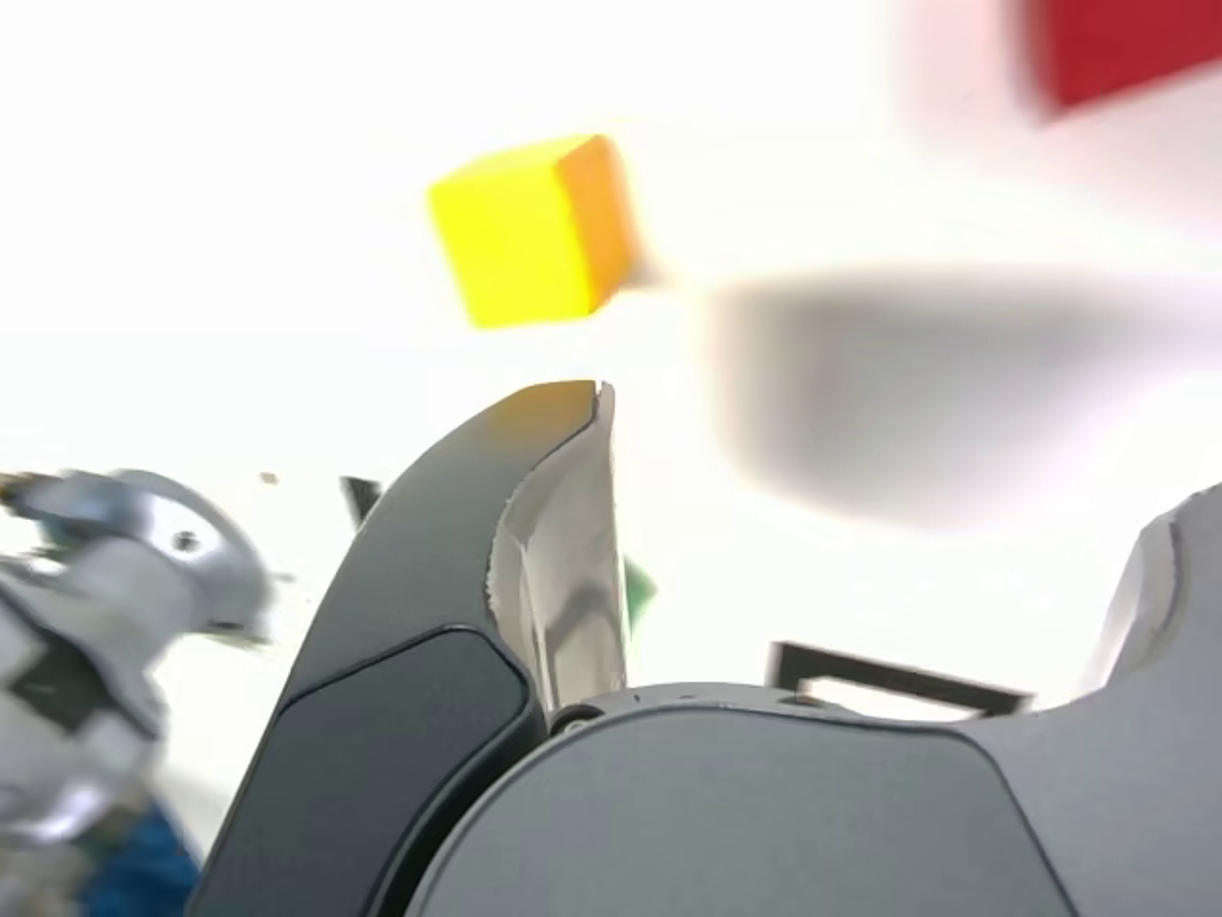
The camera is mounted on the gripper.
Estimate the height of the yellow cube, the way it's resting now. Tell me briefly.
The yellow cube stands 1.6 inches high.
